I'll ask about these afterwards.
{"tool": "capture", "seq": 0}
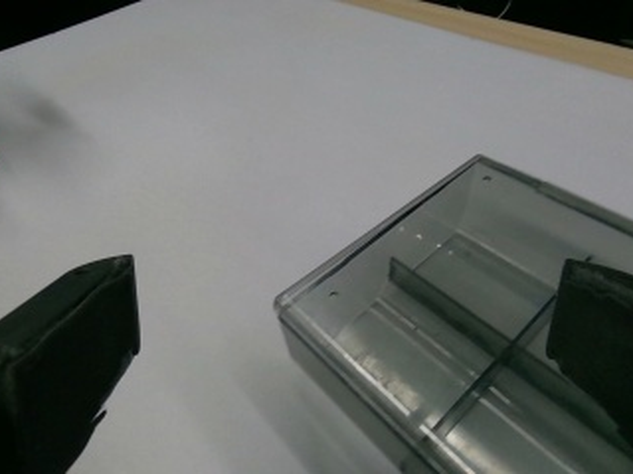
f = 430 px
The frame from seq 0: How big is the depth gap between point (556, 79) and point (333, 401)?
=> about 14.4 cm
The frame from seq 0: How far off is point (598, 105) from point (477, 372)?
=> about 22.1 cm
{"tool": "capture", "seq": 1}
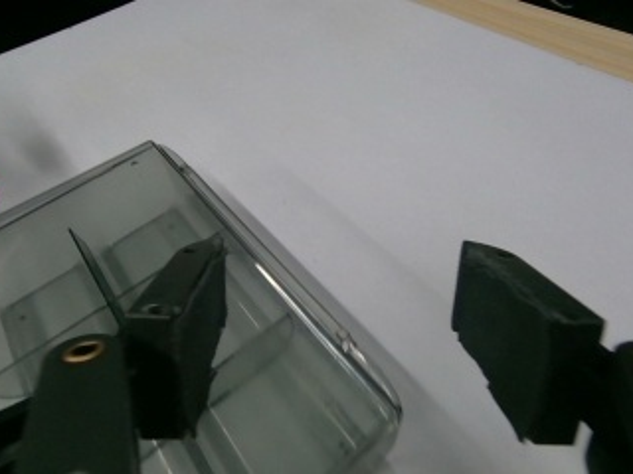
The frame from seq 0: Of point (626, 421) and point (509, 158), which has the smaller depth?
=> point (626, 421)
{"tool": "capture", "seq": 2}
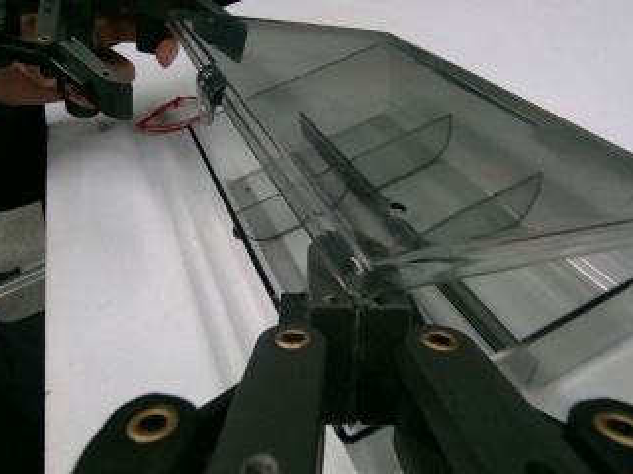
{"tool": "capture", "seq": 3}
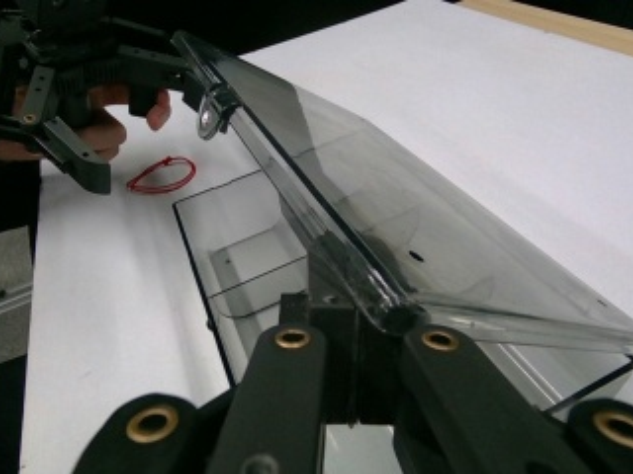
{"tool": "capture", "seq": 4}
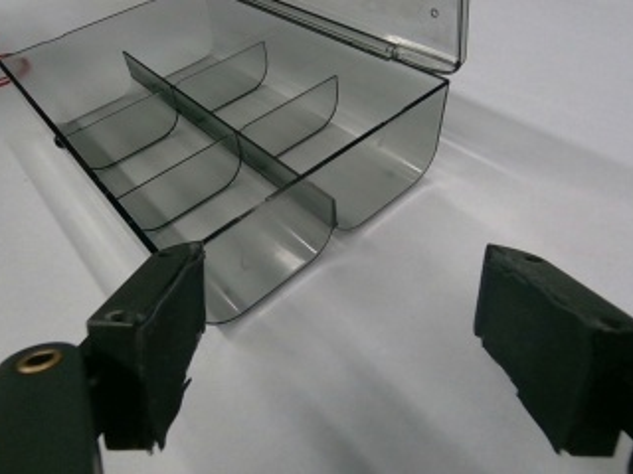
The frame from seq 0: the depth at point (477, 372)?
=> about 18.3 cm
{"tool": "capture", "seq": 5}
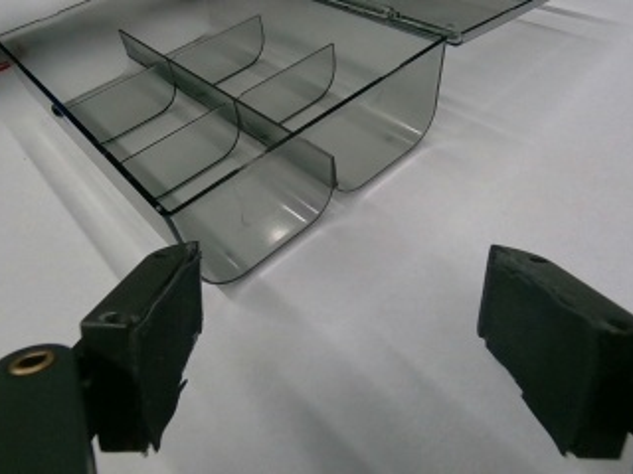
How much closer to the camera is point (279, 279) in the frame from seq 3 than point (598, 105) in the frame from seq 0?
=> 5.4 cm
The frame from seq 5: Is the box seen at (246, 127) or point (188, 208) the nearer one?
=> point (188, 208)
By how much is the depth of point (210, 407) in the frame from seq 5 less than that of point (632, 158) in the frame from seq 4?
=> 6.3 cm
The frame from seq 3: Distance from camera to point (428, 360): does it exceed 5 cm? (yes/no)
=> yes
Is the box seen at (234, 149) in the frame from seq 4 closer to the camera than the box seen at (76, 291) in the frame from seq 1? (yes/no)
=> yes
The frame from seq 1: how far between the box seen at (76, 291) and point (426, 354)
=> about 18.4 cm
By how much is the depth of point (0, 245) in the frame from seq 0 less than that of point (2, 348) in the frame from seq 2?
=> 5.3 cm
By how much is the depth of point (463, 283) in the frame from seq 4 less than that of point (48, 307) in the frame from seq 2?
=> 5.9 cm
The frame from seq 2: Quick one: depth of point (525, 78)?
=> about 27.2 cm
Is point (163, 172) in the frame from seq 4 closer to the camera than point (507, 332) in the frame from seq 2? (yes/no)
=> no
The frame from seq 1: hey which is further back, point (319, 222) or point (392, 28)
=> point (392, 28)
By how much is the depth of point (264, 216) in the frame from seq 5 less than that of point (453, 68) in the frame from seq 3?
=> 25.6 cm
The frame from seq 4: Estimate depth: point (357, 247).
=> about 17.1 cm
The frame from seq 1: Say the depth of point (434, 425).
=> about 17.2 cm
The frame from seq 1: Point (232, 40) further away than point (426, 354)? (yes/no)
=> yes
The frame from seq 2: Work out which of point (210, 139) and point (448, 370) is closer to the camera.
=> point (448, 370)
